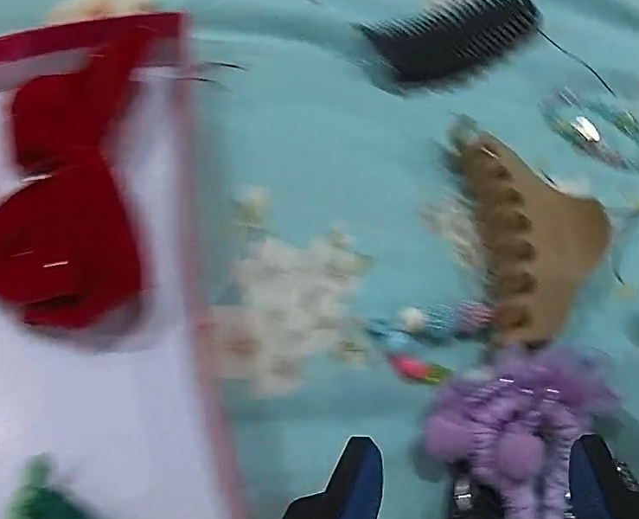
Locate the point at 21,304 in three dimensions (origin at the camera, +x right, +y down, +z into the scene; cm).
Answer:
(-11.3, 1.3, 17.7)

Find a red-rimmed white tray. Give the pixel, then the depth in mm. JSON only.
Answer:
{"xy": [182, 137], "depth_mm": 218}

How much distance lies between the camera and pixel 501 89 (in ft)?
0.902

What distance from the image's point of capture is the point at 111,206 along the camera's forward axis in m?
0.185

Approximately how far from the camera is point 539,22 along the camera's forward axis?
0.295 m

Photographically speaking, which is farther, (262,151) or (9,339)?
(262,151)

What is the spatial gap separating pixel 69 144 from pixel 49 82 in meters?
0.045

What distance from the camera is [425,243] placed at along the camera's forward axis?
0.724 feet

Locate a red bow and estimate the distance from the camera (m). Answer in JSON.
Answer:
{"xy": [61, 215], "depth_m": 0.182}

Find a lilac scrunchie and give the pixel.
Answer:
(520, 414)

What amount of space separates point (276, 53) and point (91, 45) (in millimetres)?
94

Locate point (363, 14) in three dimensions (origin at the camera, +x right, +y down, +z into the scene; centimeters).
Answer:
(1.7, -13.6, 27.9)

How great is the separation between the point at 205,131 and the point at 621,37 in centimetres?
27.6

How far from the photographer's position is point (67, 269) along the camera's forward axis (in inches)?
7.11

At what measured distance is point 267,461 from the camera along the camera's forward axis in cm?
16.6

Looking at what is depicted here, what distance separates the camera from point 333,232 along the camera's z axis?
216 millimetres

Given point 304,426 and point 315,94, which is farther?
point 315,94

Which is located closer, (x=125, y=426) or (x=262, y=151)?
(x=125, y=426)

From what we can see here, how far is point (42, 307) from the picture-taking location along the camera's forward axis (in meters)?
0.179

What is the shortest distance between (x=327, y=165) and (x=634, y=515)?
0.615 feet
